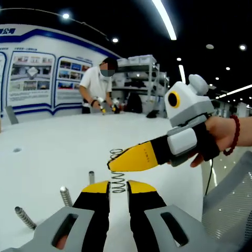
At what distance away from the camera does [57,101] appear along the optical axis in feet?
6.407

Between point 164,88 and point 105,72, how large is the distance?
8.458 feet

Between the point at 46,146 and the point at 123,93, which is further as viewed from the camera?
the point at 123,93

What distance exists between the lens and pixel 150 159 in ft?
0.342

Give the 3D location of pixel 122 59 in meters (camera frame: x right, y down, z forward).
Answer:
(-0.066, -1.671, 2.449)

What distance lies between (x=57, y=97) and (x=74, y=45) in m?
1.285

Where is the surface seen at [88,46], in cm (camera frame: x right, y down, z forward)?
(-88.7, -200.0, 216.6)

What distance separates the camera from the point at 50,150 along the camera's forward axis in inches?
13.76

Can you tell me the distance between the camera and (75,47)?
6.164 ft

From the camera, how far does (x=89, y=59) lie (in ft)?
7.638

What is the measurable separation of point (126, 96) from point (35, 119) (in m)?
2.473

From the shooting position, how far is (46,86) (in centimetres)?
164.6

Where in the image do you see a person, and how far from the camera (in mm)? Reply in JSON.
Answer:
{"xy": [98, 89], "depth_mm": 1432}

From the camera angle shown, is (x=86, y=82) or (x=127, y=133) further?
(x=86, y=82)

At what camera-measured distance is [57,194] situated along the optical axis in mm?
171

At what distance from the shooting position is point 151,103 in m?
2.405

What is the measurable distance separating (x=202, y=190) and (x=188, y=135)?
0.809 ft

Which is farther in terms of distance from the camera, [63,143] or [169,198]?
[63,143]

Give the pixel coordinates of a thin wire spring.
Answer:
(117, 179)
